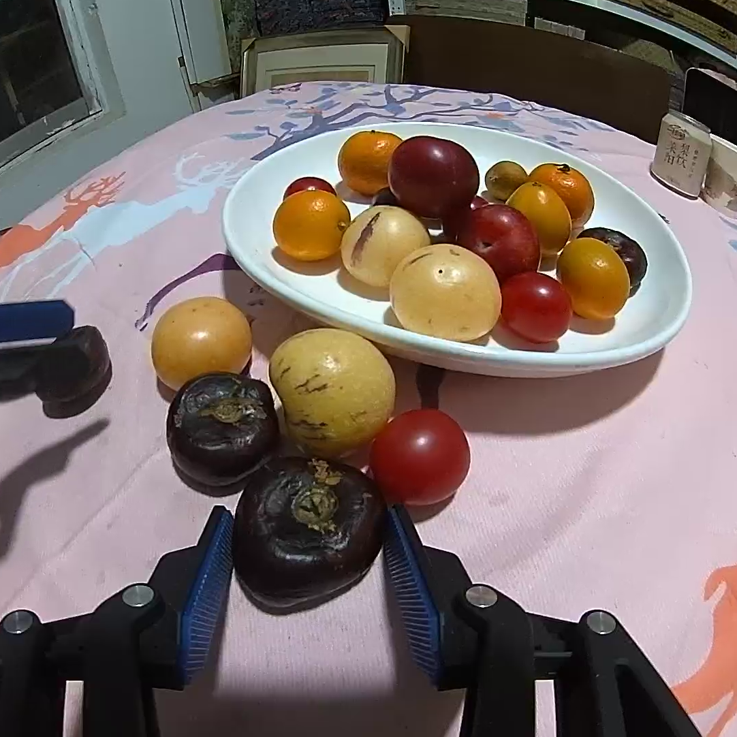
The z-distance from the camera to the dark purple fruit at (308, 517) is 0.112 m.
The z-distance from the camera to the plate at (316, 154) is 0.255 m.
The z-distance from the camera to the red tomato at (418, 458) is 0.116 m.
The width of the dark purple fruit at (308, 517) is 0.041 m.
